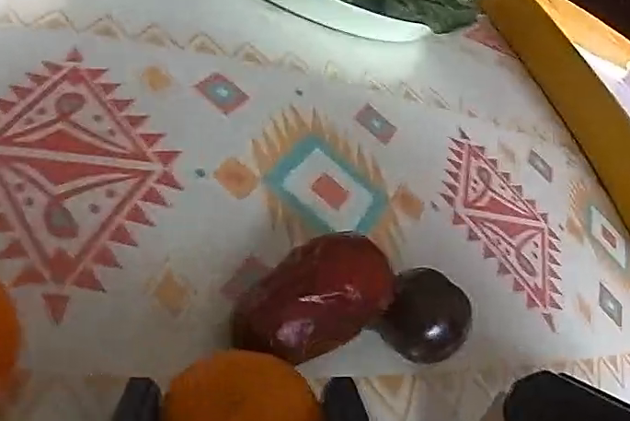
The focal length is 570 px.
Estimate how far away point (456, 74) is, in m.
0.308
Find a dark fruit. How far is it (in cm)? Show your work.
Location: (429, 317)
Edge pixels: (408, 359), (445, 277)
Size in the image = √((445 − 408)² + (359 − 277)²) = 90 px
Real size ≈ 2.7 cm
Distance = focal length × real size / size in the image = 570 × 2.7 / 90 = 17.1 cm
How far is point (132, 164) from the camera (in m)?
0.177
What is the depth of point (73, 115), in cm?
18.0
